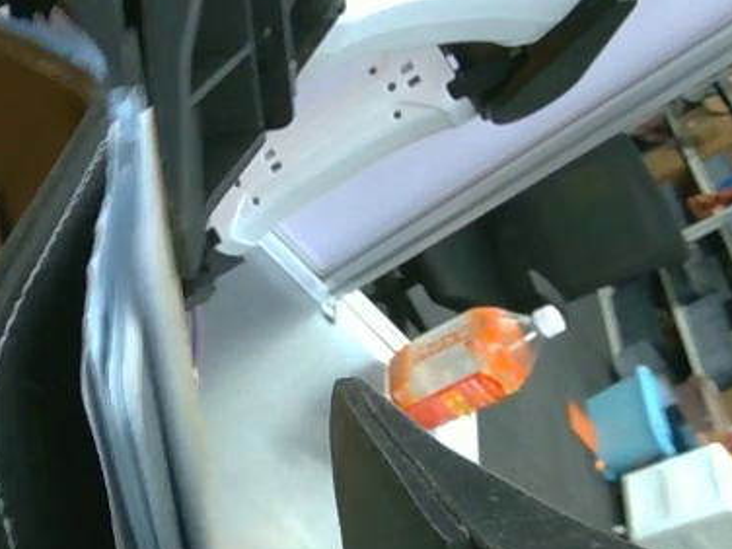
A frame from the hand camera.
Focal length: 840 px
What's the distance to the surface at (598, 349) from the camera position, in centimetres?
506.7 centimetres.
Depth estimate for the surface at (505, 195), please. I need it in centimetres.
92.2 centimetres.
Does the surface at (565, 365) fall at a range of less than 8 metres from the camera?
Yes.
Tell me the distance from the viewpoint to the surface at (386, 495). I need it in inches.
4.0 inches.
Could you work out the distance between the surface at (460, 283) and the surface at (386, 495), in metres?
2.420 metres.
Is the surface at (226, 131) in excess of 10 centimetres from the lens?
Yes.
